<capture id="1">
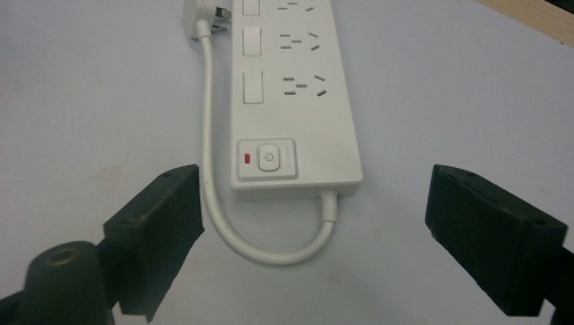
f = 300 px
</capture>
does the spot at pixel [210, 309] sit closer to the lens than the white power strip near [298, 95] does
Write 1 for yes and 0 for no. 1
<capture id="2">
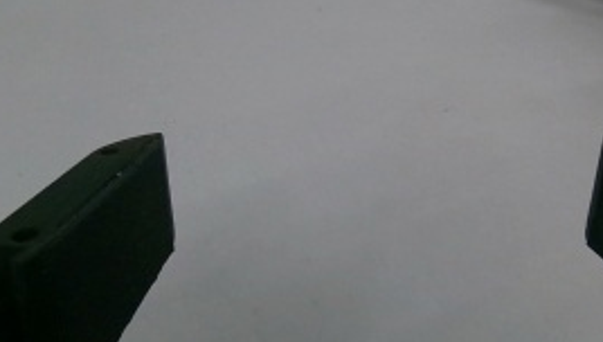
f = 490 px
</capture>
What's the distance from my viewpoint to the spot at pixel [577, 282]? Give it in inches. around 6.2 in
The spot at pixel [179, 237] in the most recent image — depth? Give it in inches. around 6.3 in
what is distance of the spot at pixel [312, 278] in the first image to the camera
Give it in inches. around 7.3 in
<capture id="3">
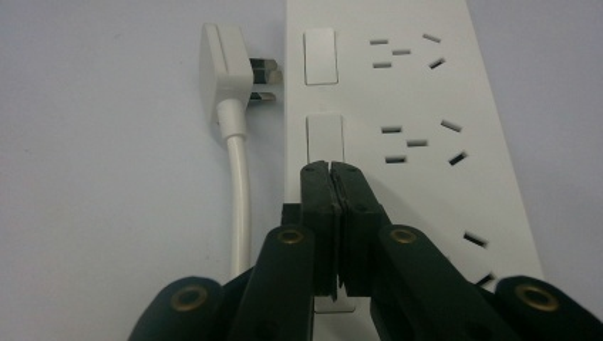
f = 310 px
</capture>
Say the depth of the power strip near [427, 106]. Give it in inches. around 4.8 in
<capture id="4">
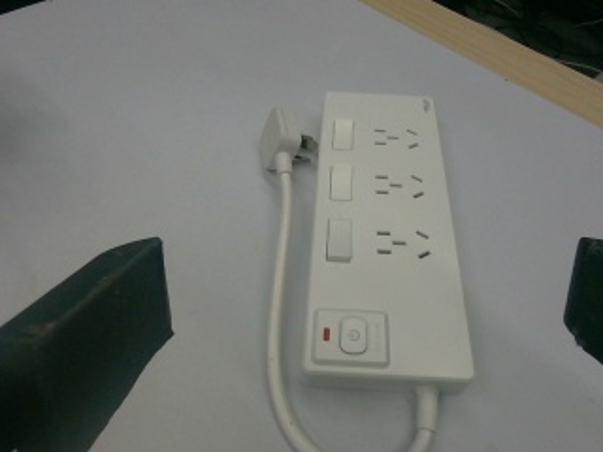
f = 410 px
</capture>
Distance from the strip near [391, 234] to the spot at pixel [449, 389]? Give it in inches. around 3.5 in
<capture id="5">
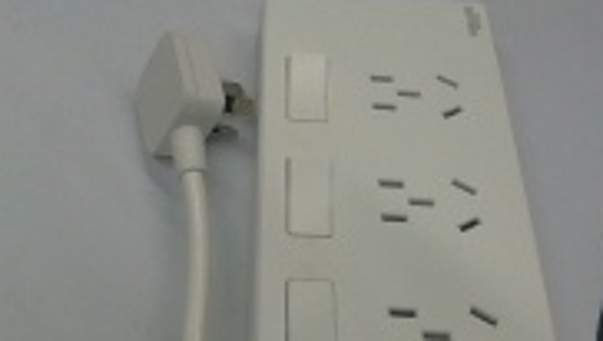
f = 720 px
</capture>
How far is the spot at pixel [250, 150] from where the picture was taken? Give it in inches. around 10.6 in
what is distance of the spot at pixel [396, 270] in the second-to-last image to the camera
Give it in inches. around 9.0 in
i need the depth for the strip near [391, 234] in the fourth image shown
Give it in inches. around 9.5 in
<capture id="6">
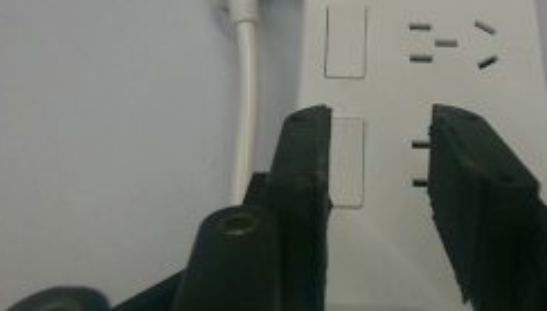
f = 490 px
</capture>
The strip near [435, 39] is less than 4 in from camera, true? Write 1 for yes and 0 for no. 0
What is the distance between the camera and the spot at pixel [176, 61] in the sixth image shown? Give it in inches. around 8.0 in
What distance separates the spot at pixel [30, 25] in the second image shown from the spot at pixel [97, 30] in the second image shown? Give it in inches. around 1.0 in
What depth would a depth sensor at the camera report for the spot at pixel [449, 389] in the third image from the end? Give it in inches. around 8.0 in
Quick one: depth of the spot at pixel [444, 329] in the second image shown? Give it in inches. around 5.8 in
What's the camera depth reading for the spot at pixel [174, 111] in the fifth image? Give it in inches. around 9.4 in
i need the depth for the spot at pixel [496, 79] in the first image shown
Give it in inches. around 10.3 in
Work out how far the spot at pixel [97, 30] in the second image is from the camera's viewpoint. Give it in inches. around 8.3 in
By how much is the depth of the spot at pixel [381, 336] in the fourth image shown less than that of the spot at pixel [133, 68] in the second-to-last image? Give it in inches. 3.1 in
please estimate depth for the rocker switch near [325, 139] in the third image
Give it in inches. around 4.8 in
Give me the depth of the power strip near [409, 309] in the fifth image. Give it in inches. around 8.5 in
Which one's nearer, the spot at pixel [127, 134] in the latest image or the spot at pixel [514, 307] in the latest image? the spot at pixel [514, 307] in the latest image
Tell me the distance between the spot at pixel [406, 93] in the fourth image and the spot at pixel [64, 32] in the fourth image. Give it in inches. around 13.1 in
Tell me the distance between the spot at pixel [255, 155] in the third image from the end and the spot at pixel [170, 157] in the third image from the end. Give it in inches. around 2.5 in
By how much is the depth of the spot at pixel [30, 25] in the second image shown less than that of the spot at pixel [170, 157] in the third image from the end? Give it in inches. 4.1 in
